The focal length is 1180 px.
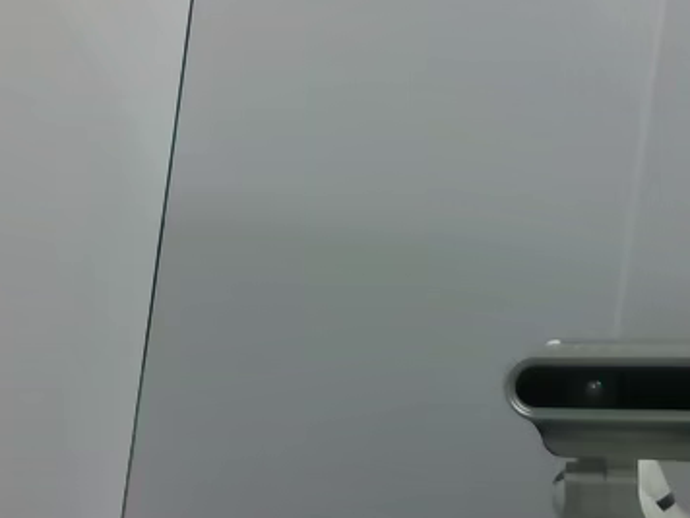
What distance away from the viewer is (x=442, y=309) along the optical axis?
36.27 inches

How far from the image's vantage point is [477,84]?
3.055 feet

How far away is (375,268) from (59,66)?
290mm

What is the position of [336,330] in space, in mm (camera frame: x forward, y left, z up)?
(935, 7, -57)

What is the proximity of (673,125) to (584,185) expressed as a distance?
7.7 cm

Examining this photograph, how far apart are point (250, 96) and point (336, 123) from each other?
7.6 centimetres

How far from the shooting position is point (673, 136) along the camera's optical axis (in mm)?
901

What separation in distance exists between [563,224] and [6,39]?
1.407 ft

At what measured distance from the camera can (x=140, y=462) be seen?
3.129ft

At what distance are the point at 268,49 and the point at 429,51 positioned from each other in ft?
0.433

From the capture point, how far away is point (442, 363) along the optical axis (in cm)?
91.8

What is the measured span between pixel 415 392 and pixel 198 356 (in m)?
0.179

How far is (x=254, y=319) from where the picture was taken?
94.8cm

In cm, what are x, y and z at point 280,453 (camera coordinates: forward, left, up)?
(93.6, 5.2, -15.5)

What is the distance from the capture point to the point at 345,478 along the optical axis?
0.926 meters

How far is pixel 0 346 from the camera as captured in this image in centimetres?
75.7

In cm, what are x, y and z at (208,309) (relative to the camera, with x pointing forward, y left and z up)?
(95.5, 11.1, -4.1)

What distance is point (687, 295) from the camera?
891 mm
